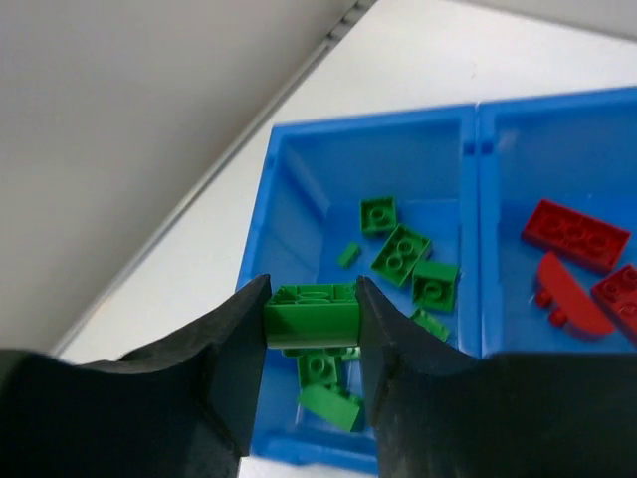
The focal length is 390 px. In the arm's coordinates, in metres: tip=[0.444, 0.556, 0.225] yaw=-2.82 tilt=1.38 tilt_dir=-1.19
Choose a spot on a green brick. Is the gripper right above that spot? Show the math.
Green brick: at (313, 316)
Spot straight below the gripper: (311, 286)
Error right in the image ≈ 0.007 m
Error up in the image ≈ -0.017 m
Image right, in the arm's axes = (cos(yaw), sin(yaw)) = (cos(-2.82), sin(-2.82)) = (-0.949, -0.316)
Image up, in the arm's axes = (-sin(yaw), cos(yaw)) = (0.316, -0.949)
Move = error right × image right + error up × image up = 0.007 × (-0.949, -0.316) + (-0.017) × (0.316, -0.949) = (-0.012, 0.014) m
New position = tip + move = (0.444, 0.556) + (-0.012, 0.014) = (0.432, 0.570) m
Distance to move = √((-0.012)² + 0.014²) = 0.018 m
Lined up (within 0.02 m)? 0.018 < 0.02, so yes
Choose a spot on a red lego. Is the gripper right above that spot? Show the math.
Red lego: at (580, 238)
Spot straight below the gripper: (311, 286)
Error right in the image ≈ 0.146 m
Error up in the image ≈ 0.081 m
Image right, in the arm's axes = (cos(yaw), sin(yaw)) = (cos(-2.82), sin(-2.82)) = (-0.949, -0.316)
Image up, in the arm's axes = (-sin(yaw), cos(yaw)) = (0.316, -0.949)
Move = error right × image right + error up × image up = 0.146 × (-0.949, -0.316) + 0.081 × (0.316, -0.949) = (-0.113, -0.123) m
New position = tip + move = (0.444, 0.556) + (-0.113, -0.123) = (0.331, 0.433) m
Distance to move = √((-0.113)² + (-0.123)²) = 0.167 m
Lined up (within 0.02 m)? 0.167 ≥ 0.02, so no
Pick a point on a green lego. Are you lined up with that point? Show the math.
Green lego: at (405, 246)
Spot straight below the gripper: (311, 286)
Error right in the image ≈ 0.017 m
Error up in the image ≈ 0.096 m
Image right, in the arm's axes = (cos(yaw), sin(yaw)) = (cos(-2.82), sin(-2.82)) = (-0.949, -0.316)
Image up, in the arm's axes = (-sin(yaw), cos(yaw)) = (0.316, -0.949)
Move = error right × image right + error up × image up = 0.017 × (-0.949, -0.316) + 0.096 × (0.316, -0.949) = (0.014, -0.096) m
New position = tip + move = (0.444, 0.556) + (0.014, -0.096) = (0.458, 0.460) m
Distance to move = √(0.014² + (-0.096)²) = 0.097 m
Lined up (within 0.02 m)? 0.097 ≥ 0.02, so no
